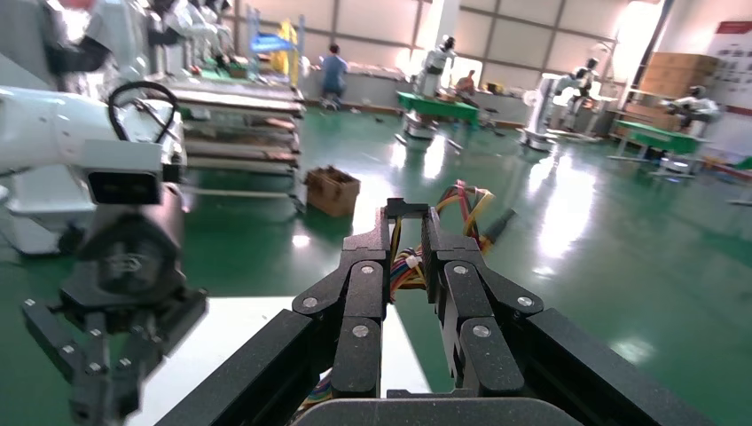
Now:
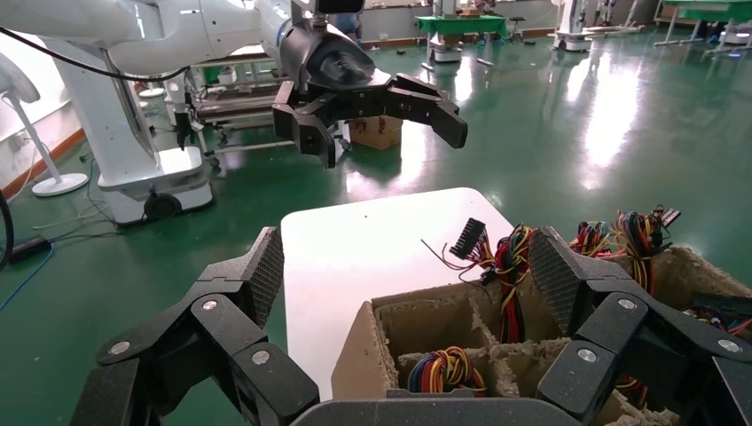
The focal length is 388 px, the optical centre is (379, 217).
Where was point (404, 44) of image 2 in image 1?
[385, 112]
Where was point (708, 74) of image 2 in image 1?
[652, 194]
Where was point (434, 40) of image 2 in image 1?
[412, 116]
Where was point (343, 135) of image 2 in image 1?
[298, 196]
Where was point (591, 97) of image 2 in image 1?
[549, 194]
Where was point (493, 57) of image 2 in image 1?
[465, 140]
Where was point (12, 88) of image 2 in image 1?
out of view
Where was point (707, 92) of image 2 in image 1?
[648, 210]
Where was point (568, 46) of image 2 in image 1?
[533, 144]
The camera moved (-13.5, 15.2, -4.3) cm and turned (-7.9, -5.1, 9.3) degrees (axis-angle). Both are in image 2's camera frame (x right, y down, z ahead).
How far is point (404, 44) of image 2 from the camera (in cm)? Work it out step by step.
In image 1: (385, 112)
Lens distortion: small
Corrected for the turn = (385, 112) rotated by (7.9, 5.1, -9.3) degrees = (398, 49)
Disparity in x = 398 - 404 = -6 px, too small to triangulate
Depth by eye ~ 728.5 cm
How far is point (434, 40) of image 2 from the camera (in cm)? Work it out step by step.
In image 1: (412, 116)
Lens distortion: small
Corrected for the turn = (412, 116) rotated by (7.9, 5.1, -9.3) degrees = (427, 48)
Disparity in y = 48 - 40 = 8 px, too small to triangulate
Depth by eye ~ 618.2 cm
